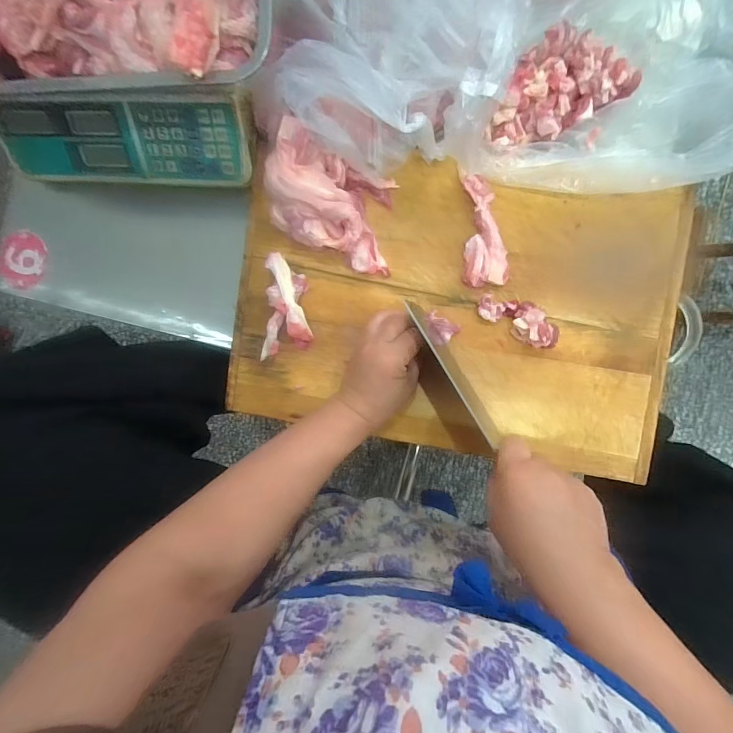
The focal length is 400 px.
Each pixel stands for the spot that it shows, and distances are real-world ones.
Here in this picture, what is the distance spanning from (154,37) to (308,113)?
0.143 m

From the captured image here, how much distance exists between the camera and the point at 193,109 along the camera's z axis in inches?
16.90

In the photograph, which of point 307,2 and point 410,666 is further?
point 307,2

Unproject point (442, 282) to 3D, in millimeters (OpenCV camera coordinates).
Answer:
(86, -95, 446)

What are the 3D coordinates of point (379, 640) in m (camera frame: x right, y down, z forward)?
(0.006, 0.128, 0.185)

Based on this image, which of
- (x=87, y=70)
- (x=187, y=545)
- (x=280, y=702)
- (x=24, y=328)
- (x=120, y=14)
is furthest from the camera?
(x=24, y=328)

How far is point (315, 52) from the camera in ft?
1.145

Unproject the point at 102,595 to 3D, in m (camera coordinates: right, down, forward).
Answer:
(-0.162, 0.141, 0.243)

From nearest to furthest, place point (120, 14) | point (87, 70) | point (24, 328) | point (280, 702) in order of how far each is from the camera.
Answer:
1. point (280, 702)
2. point (120, 14)
3. point (87, 70)
4. point (24, 328)

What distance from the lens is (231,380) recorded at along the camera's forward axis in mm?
472

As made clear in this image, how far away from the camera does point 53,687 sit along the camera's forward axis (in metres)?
0.205

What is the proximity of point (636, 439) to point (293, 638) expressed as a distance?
396 millimetres

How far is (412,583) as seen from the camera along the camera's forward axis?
0.981 feet

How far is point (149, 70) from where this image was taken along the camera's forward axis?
349 mm

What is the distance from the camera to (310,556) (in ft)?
1.299

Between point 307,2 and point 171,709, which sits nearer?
point 171,709

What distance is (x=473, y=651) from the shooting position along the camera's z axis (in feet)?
0.590

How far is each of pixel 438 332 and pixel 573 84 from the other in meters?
0.284

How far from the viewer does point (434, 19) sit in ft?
1.068

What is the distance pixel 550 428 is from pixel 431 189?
29.6 centimetres

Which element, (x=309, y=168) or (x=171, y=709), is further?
(x=309, y=168)

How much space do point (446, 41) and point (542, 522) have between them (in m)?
0.394

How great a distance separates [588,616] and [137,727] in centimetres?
26.6
